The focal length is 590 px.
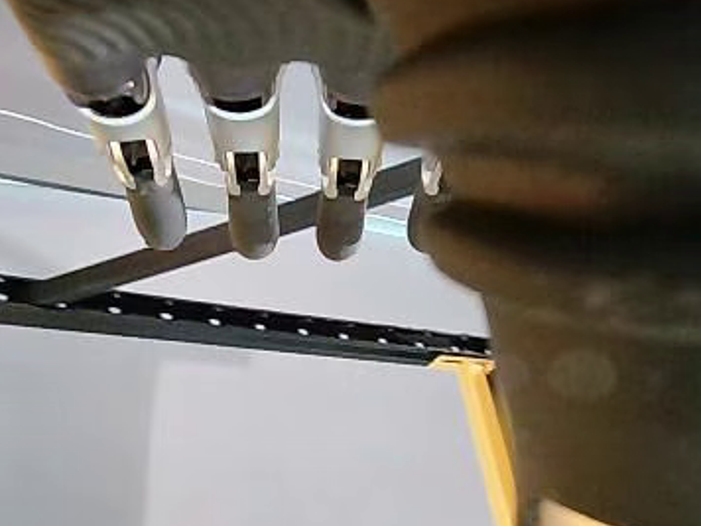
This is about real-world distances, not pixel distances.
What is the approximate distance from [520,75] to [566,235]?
14 mm

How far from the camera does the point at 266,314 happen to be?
692 mm

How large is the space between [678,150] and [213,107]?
10.7 cm

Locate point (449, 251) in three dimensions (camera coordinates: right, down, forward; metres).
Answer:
(0.010, -0.001, 0.064)

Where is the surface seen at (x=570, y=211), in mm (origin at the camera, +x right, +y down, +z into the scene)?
(19, -4, 54)

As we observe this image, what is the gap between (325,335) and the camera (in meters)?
0.694

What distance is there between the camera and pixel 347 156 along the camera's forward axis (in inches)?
6.35

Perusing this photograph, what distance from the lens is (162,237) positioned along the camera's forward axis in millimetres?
184

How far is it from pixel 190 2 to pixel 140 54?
0.60 inches

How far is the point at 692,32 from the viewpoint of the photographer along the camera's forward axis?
47mm

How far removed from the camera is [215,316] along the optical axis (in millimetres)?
672

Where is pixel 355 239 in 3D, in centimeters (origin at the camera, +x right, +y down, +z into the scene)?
(0.1, -0.7, 20.1)

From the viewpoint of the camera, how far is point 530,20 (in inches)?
2.05

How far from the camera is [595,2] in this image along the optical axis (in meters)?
0.050

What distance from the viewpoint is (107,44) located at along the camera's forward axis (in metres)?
0.080

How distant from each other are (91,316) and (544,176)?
646mm

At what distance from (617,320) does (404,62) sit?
3.2 cm
